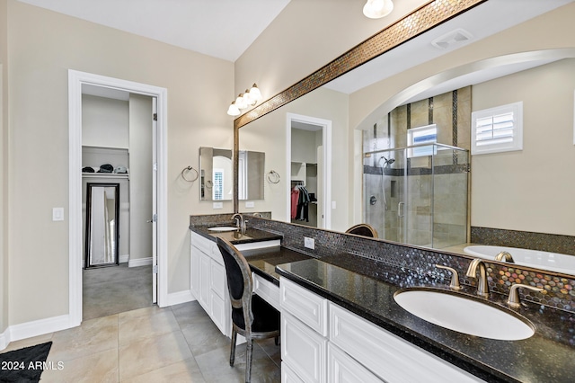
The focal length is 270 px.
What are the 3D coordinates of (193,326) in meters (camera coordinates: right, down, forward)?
(-0.89, 1.28, 2.58)

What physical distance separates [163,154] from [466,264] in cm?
292

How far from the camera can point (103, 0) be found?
7.81ft

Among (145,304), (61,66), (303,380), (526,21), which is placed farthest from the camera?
(145,304)

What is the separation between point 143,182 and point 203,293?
2790 millimetres

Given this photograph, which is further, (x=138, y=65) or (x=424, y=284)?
(x=138, y=65)

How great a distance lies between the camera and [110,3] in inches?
95.1

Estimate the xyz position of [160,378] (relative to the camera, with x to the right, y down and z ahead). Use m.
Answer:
(-0.87, 1.28, 1.86)

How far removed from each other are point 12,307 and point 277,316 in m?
2.37

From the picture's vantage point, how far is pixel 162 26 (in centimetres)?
277

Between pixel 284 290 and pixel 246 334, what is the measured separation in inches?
21.9

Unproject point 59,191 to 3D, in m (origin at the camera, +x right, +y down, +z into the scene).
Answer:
(-2.12, 0.00, 2.54)

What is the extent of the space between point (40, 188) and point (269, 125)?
2159 mm

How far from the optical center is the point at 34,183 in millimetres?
2436

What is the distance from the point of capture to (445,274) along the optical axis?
124 cm

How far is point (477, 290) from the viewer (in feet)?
3.55

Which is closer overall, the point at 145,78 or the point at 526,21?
the point at 526,21

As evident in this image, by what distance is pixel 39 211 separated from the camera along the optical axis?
8.08 feet

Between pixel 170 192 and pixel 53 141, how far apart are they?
1.11m

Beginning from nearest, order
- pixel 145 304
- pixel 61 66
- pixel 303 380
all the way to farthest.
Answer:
pixel 303 380
pixel 61 66
pixel 145 304

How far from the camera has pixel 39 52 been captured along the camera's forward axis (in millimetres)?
2449

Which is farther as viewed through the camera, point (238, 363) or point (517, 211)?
point (238, 363)

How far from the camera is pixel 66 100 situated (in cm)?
255
